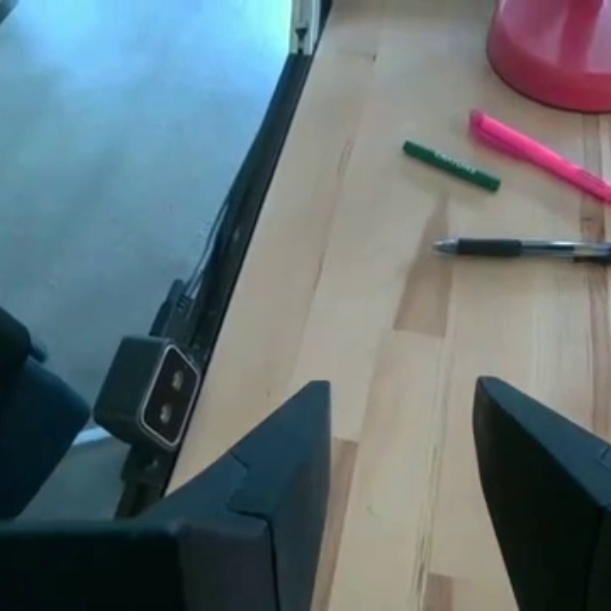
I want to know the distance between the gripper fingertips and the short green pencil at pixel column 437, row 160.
30.3 cm
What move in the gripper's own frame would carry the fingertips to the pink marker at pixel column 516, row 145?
right: 10.7 cm / up: 2.9 cm / forward: 30.2 cm
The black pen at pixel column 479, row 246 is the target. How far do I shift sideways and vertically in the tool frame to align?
right: 7.1 cm / down: 2.7 cm
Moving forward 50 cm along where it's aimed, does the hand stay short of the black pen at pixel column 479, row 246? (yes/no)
no
